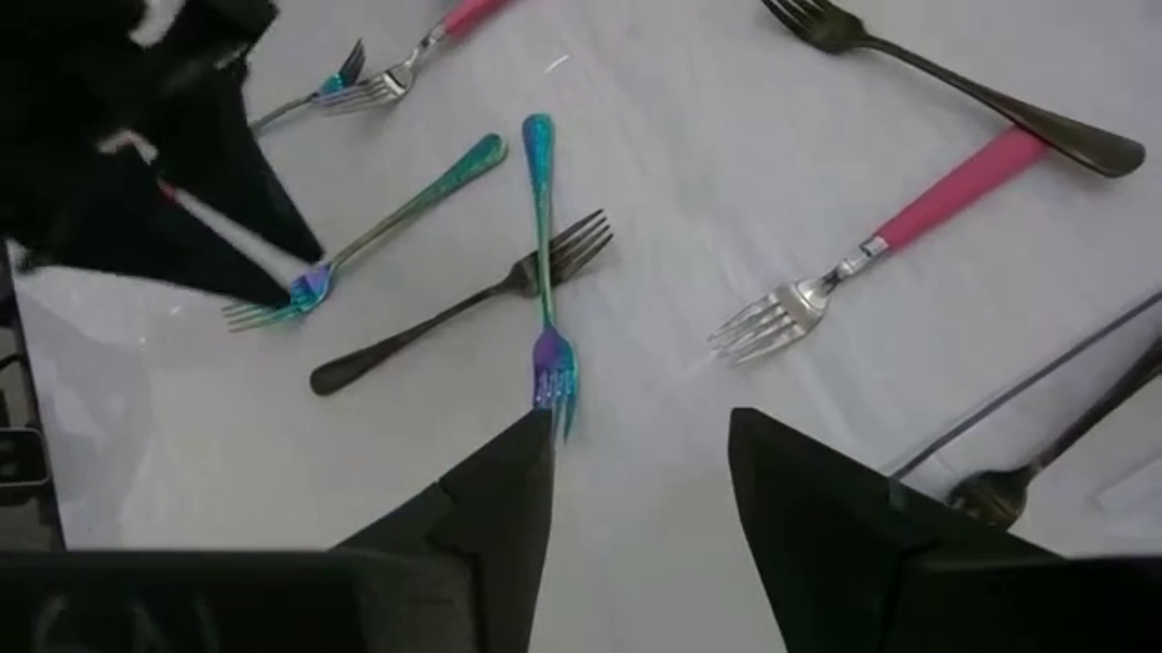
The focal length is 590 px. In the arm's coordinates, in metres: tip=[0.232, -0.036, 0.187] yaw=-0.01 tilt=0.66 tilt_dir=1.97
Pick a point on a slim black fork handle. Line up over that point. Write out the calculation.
Slim black fork handle: at (1102, 151)
Going straight down, the gripper lands at: (721, 456)
Gap right in the picture ~ 0.178 m
Gap up in the picture ~ 0.135 m
Picture right, in the arm's axes = (cos(yaw), sin(yaw)) = (cos(-0.01), sin(-0.01)) = (1.000, -0.010)
Picture up, in the arm's axes = (-sin(yaw), cos(yaw)) = (0.010, 1.000)
Move = gap right * picture right + gap up * picture up = 0.178 * (1.000, -0.010) + 0.135 * (0.010, 1.000) = (0.179, 0.133) m
Goal = tip + move = (0.232, -0.036) + (0.179, 0.133) = (0.411, 0.097) m
Distance to move = sqrt(0.179**2 + 0.133**2) = 0.223 m
Lined up before the move (within 0.02 m)? 0.223 >= 0.02, so no
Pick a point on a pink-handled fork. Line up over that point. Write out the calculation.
Pink-handled fork: at (781, 318)
Going straight down, the gripper lands at: (721, 456)
Gap right in the picture ~ 0.033 m
Gap up in the picture ~ 0.068 m
Picture right, in the arm's axes = (cos(yaw), sin(yaw)) = (cos(-0.01), sin(-0.01)) = (1.000, -0.010)
Picture up, in the arm's axes = (-sin(yaw), cos(yaw)) = (0.010, 1.000)
Move = gap right * picture right + gap up * picture up = 0.033 * (1.000, -0.010) + 0.068 * (0.010, 1.000) = (0.034, 0.068) m
Goal = tip + move = (0.232, -0.036) + (0.034, 0.068) = (0.266, 0.032) m
Distance to move = sqrt(0.034**2 + 0.068**2) = 0.076 m
Lined up before the move (within 0.02 m)? 0.076 >= 0.02, so no
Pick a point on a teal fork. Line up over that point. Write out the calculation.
Teal fork: at (485, 160)
Going straight down, the gripper lands at: (721, 456)
Gap right in the picture ~ -0.133 m
Gap up in the picture ~ 0.181 m
Picture right, in the arm's axes = (cos(yaw), sin(yaw)) = (cos(-0.01), sin(-0.01)) = (1.000, -0.010)
Picture up, in the arm's axes = (-sin(yaw), cos(yaw)) = (0.010, 1.000)
Move = gap right * picture right + gap up * picture up = -0.133 * (1.000, -0.010) + 0.181 * (0.010, 1.000) = (-0.131, 0.182) m
Goal = tip + move = (0.232, -0.036) + (-0.131, 0.182) = (0.101, 0.146) m
Distance to move = sqrt((-0.131)**2 + 0.182**2) = 0.224 m
Lined up before the move (within 0.02 m)? 0.224 >= 0.02, so no
